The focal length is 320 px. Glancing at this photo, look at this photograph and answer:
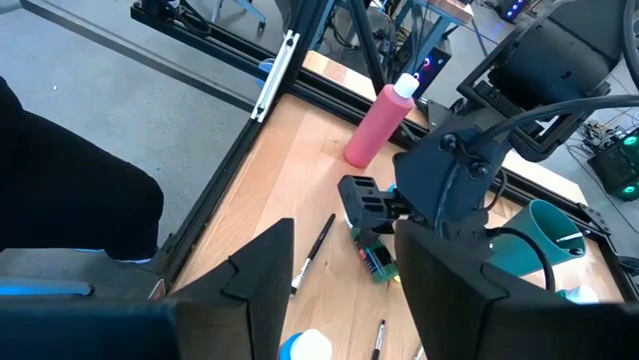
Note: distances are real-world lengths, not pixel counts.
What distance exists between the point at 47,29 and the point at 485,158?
212.1 cm

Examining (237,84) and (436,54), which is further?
(436,54)

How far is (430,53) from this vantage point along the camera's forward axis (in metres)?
2.083

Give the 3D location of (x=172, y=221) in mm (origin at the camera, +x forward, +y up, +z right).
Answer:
(1231, -167, -554)

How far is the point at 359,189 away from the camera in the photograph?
31.8cm

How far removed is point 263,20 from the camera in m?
2.413

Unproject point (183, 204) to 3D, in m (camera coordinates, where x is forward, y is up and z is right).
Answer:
(1.291, -0.108, -0.537)

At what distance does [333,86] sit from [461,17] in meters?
1.330

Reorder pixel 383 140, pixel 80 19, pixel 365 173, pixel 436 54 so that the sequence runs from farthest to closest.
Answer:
pixel 436 54
pixel 80 19
pixel 365 173
pixel 383 140

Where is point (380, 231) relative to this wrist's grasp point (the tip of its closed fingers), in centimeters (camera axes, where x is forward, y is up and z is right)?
(22.9, -3.8, 5.5)

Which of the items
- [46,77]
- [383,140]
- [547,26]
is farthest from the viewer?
[46,77]

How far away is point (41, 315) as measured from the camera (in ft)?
0.113

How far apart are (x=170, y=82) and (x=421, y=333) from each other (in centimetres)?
186.2

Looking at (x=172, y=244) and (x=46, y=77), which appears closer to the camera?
(x=172, y=244)

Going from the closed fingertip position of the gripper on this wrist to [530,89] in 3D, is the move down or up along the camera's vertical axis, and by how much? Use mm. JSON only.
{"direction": "up", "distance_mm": 83}

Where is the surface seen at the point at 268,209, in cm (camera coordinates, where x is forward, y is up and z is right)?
(41.9, -4.1, -6.4)

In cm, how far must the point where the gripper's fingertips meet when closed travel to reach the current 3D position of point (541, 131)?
20.3

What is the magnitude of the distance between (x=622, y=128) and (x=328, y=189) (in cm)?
440.4

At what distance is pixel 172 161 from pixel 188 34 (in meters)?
0.940

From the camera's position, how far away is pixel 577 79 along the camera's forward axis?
22.1 cm

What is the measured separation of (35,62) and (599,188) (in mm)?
4133

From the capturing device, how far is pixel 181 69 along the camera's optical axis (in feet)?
5.830

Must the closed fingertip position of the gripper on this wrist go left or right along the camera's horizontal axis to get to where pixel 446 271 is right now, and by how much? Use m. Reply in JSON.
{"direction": "right", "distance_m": 0.018}

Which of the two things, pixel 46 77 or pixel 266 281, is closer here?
pixel 266 281

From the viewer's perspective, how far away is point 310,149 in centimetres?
52.1

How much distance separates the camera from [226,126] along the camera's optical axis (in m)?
1.639

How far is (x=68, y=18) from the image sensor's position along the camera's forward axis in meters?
1.697
